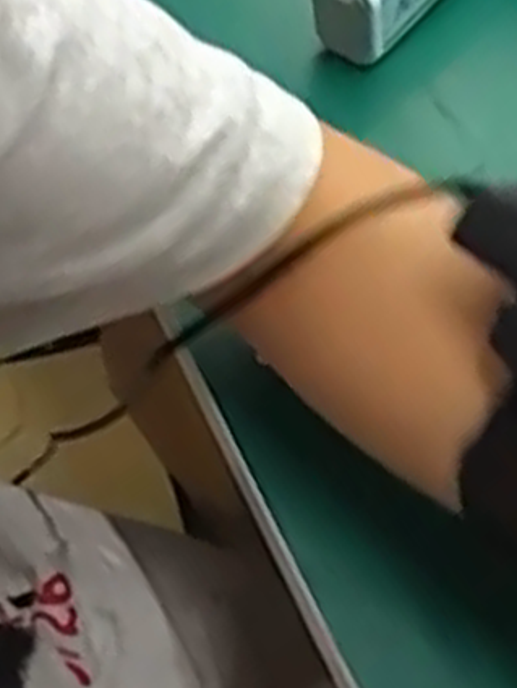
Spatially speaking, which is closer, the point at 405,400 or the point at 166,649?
the point at 405,400

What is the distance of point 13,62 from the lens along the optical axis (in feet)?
0.927

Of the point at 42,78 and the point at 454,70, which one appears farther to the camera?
the point at 454,70

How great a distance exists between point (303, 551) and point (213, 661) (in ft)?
0.593

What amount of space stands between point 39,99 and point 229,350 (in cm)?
12.7

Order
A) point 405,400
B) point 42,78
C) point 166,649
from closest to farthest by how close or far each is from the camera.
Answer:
point 42,78
point 405,400
point 166,649

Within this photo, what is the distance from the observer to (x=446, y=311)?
30.5 cm

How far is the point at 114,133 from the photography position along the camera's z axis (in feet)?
0.983

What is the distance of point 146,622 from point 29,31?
11.63 inches

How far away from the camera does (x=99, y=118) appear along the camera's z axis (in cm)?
29.7

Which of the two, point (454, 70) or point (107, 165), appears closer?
point (107, 165)

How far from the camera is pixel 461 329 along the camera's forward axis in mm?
303

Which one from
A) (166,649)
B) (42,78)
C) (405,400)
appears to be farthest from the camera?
(166,649)

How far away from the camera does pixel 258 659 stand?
1.797 ft

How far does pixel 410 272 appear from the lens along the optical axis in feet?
1.011

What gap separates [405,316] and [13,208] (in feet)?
0.317

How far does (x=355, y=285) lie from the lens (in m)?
0.318

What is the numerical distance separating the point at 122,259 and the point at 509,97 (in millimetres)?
276

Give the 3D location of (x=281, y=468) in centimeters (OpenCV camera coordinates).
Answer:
(0.7, 3.7, 37.5)

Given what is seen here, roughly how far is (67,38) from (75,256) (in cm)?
5.4

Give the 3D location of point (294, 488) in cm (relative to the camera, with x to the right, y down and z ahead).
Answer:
(1.0, 4.2, 37.1)

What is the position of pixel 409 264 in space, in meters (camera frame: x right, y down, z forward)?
(0.036, -0.019, 0.308)

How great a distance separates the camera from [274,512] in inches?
14.56
